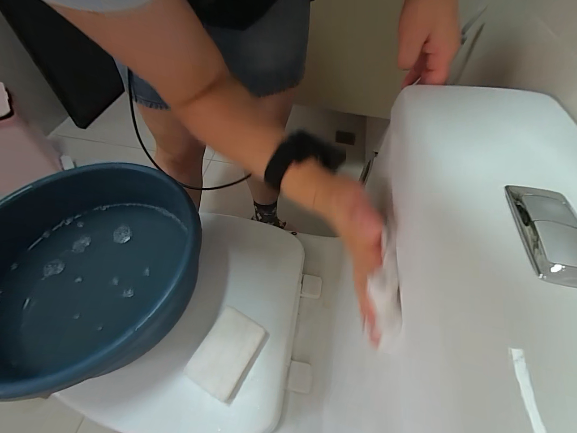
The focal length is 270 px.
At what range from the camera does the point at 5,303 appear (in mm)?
358

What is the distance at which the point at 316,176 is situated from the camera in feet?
0.963

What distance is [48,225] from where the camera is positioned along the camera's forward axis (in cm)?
42.2

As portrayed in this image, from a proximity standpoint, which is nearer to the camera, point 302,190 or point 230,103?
point 302,190

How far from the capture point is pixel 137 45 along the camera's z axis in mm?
264

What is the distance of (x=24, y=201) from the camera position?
1.278ft

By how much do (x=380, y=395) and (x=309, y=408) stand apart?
0.102 metres

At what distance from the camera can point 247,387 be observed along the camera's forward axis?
0.366 metres

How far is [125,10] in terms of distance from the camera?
24.2cm

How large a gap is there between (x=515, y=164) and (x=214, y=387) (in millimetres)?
394

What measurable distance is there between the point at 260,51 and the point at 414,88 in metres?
0.324

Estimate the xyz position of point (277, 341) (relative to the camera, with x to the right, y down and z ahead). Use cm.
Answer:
(-1.5, 18.3, 40.3)

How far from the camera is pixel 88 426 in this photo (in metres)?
0.655

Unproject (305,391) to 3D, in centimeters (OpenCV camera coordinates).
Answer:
(2.5, 26.0, 40.7)

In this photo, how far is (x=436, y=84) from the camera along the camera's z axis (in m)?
0.310

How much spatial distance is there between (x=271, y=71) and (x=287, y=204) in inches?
20.19

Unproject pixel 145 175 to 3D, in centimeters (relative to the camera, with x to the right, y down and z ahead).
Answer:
(-24.9, -7.2, 47.8)

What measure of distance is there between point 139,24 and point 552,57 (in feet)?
1.469

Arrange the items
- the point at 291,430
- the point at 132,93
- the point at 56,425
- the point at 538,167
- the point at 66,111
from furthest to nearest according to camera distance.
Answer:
the point at 66,111 > the point at 56,425 > the point at 132,93 > the point at 291,430 > the point at 538,167

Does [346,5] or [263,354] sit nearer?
[263,354]

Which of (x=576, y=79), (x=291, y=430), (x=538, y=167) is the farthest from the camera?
(x=291, y=430)

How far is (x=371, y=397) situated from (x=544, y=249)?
311 millimetres
